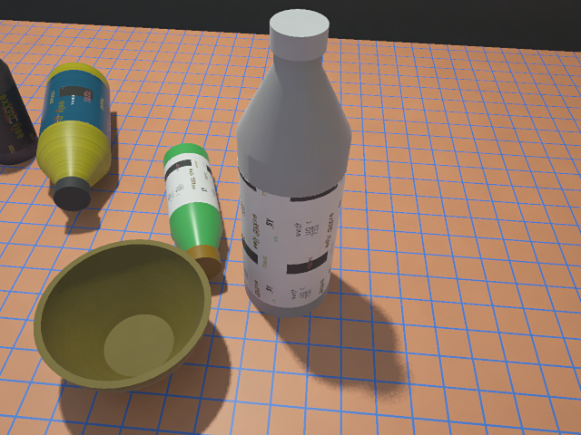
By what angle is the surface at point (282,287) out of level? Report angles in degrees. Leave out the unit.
90
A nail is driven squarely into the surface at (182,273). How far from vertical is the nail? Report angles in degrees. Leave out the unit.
69
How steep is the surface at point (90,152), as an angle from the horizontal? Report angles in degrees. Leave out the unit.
55
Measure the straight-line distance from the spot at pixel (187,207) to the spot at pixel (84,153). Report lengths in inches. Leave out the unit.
4
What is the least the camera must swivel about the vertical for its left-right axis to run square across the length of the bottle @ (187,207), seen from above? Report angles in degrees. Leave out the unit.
16
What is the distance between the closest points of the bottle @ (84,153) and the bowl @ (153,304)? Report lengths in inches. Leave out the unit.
3
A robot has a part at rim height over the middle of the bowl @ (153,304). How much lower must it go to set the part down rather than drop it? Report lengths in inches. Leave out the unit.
2
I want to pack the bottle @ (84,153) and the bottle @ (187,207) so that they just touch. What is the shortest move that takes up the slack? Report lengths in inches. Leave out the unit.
2
